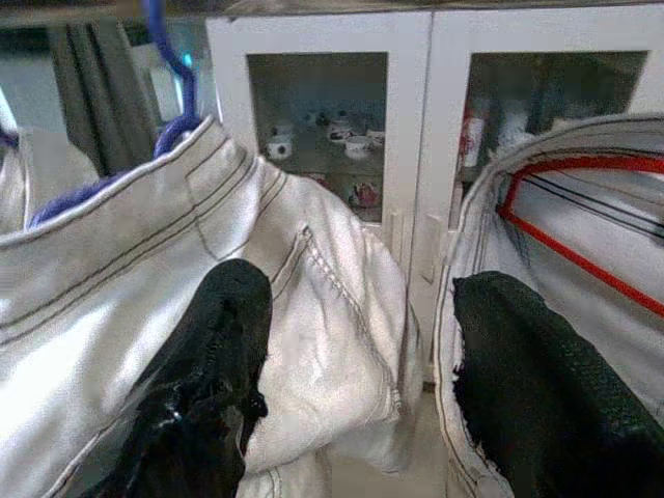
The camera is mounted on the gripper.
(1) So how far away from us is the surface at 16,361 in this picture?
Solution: It's about 119 mm away.
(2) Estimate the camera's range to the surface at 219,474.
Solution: Roughly 68 mm.
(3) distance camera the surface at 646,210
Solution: 250 mm or so.
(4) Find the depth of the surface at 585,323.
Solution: That's 335 mm.
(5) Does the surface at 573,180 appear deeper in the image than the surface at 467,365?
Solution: Yes
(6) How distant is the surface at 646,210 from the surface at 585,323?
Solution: approx 120 mm
